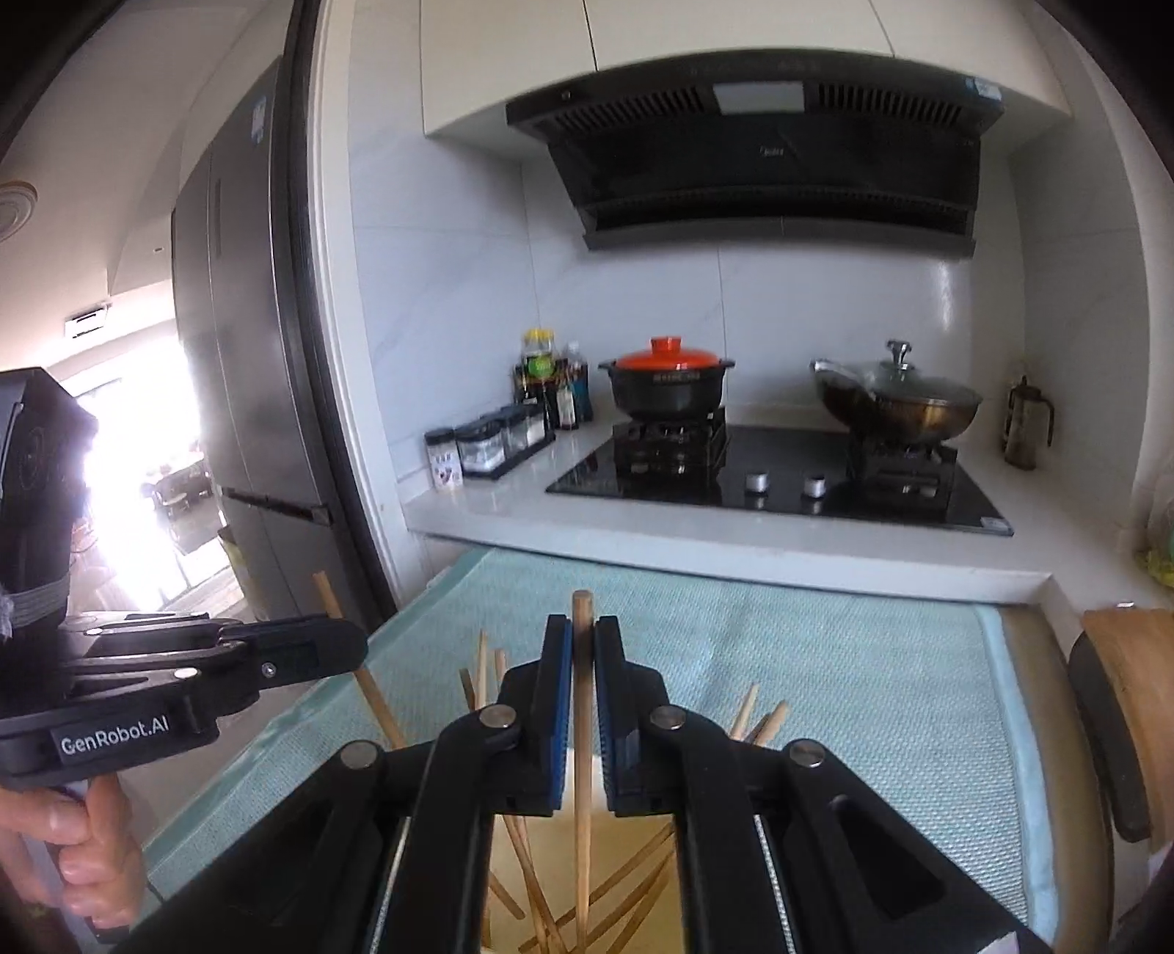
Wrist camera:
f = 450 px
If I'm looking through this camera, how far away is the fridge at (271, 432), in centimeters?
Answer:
It's about 80.7cm away.
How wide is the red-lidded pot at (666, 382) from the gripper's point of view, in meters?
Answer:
About 0.197m, judging by the image.
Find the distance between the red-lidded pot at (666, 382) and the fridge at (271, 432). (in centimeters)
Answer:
About 82.2cm, straight-line.
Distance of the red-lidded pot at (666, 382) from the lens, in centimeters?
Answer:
About 71.8cm.
